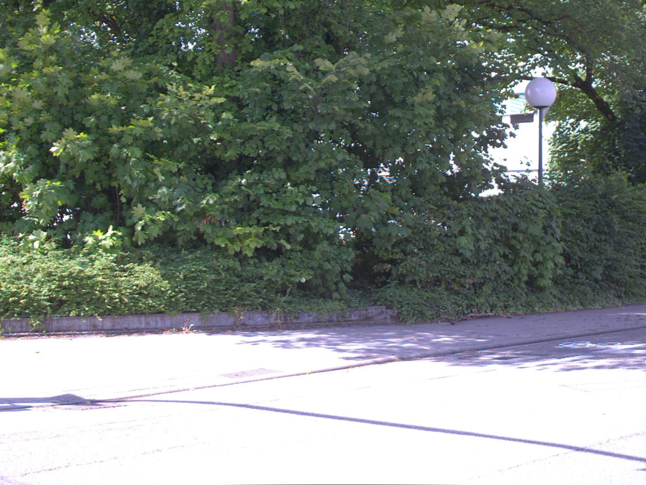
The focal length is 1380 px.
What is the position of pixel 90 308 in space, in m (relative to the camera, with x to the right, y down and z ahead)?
(-2.99, 0.84, 17.78)

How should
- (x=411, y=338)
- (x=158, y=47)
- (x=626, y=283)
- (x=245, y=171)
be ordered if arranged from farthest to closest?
(x=626, y=283)
(x=158, y=47)
(x=245, y=171)
(x=411, y=338)

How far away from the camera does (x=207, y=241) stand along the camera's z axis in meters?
18.9

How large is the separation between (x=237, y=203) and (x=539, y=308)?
19.4 feet

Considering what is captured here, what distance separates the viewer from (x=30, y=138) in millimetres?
18647

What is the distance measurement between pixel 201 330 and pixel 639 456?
997cm

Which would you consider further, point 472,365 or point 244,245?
point 244,245

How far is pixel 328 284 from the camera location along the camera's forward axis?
775 inches

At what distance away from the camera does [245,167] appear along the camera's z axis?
20286mm

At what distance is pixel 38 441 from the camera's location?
9923 mm

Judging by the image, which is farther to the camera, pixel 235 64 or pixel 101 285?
pixel 235 64

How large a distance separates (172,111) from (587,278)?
843 centimetres

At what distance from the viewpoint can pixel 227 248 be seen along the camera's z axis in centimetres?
1894

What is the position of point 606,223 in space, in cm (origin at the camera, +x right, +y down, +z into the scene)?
(485, -32, 2363)

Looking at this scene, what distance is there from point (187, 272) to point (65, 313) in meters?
1.68

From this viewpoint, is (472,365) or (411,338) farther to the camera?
(411,338)

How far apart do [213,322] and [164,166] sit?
219cm

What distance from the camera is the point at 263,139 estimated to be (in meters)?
18.9

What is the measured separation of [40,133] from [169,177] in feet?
5.89

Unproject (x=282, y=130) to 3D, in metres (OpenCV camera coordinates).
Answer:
(-0.56, -1.54, 19.19)

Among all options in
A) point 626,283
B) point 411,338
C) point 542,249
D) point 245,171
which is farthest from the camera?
point 626,283

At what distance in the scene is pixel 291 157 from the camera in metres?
19.1

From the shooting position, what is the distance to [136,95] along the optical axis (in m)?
19.4
